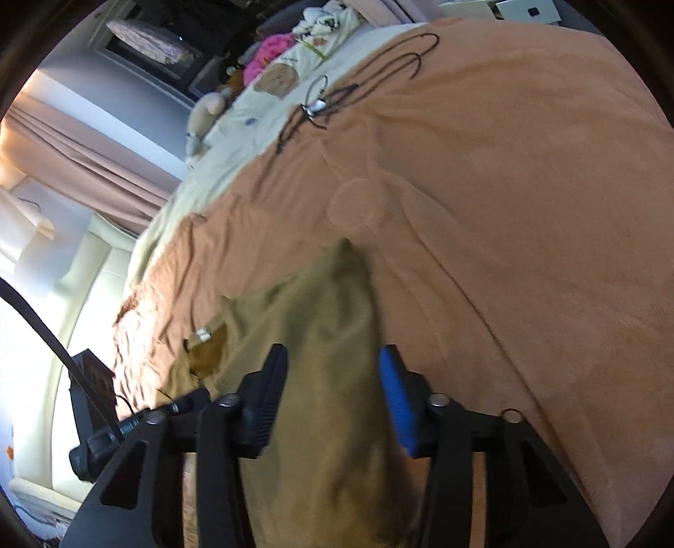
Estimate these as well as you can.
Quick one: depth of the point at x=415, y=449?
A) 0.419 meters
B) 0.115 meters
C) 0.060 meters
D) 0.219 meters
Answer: C) 0.060 meters
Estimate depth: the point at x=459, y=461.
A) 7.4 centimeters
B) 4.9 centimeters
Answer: B) 4.9 centimeters
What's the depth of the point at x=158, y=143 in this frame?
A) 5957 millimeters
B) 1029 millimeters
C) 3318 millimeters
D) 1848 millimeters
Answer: B) 1029 millimeters
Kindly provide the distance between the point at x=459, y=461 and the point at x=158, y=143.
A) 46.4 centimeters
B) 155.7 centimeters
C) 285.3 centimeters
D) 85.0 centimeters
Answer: B) 155.7 centimeters
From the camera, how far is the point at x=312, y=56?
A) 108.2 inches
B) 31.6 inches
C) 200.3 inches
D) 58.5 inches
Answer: B) 31.6 inches
